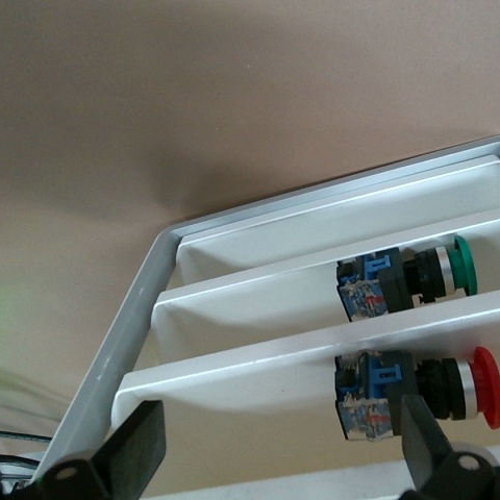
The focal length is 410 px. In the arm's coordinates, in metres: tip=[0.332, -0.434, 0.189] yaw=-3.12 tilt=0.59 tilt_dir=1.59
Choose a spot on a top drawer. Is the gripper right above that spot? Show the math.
Top drawer: at (286, 359)
Where the gripper would land: (296, 180)
Offset right in the image: about -0.001 m
Offset up in the image: about -0.013 m
Image right, in the arm's axes = (cos(yaw), sin(yaw)) = (cos(-3.12), sin(-3.12)) = (-1.000, -0.022)
Image up, in the arm's axes = (-sin(yaw), cos(yaw)) = (0.022, -1.000)
Move = offset right * image right + offset up * image up = -0.001 * (-1.000, -0.022) + (-0.013) * (0.022, -1.000) = (0.001, 0.013) m
New position = tip + move = (0.332, -0.434) + (0.001, 0.013) = (0.333, -0.421) m
Distance to move = sqrt(0.001^2 + 0.013^2) = 0.013 m
Lined up (within 0.02 m)? 0.013 < 0.02, so yes
